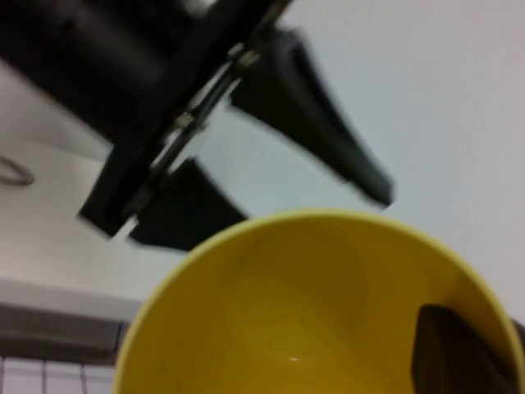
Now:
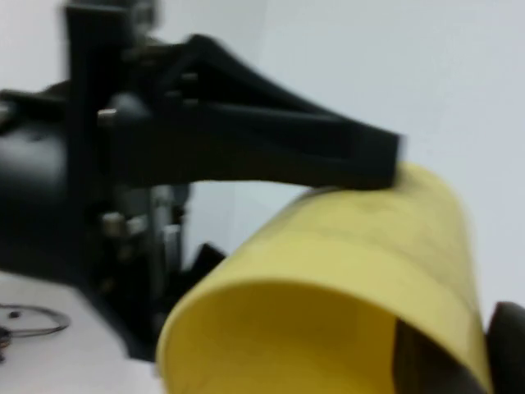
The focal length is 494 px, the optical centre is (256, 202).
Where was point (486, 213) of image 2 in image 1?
[445, 169]
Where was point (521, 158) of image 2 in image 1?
[493, 125]
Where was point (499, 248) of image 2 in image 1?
[446, 204]
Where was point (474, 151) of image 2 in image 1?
[453, 109]
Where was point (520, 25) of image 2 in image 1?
out of view
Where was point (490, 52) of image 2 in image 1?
[498, 17]
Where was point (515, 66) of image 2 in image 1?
[516, 38]
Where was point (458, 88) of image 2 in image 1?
[458, 44]
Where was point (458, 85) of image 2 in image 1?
[458, 41]
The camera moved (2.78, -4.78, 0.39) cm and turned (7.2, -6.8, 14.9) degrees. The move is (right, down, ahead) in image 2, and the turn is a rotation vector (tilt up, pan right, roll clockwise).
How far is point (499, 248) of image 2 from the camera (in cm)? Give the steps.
Same point in image 1: (446, 204)
Lens distortion: small
With the camera's turn undone = (446, 204) rotated by (-7.2, 6.8, -14.9) degrees = (519, 208)
Shift in y = 208 - 248 = -40 px
Pixels from centre = 208 - 202 = 6 px
Depth = (focal length * move down - pixels from centre * move ahead) / shift = (494 * (-4.78) - 6 * 0.39) / (-40) = (-2361.32 - 2.34) / (-40) = -2363.66 / (-40) = 59.1 cm
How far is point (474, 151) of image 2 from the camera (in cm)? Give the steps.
Same point in image 1: (453, 109)
Lens distortion: small
With the camera's turn undone = (453, 109) rotated by (-7.2, 6.8, -14.9) degrees = (494, 112)
Shift in y = 112 - 151 = -39 px
Pixels from centre = 112 - 202 = -90 px
Depth = (focal length * move down - pixels from centre * move ahead) / shift = (494 * (-4.78) - (-90) * 0.39) / (-39) = (-2361.32 - (-35.1)) / (-39) = -2326.22 / (-39) = 59.6 cm
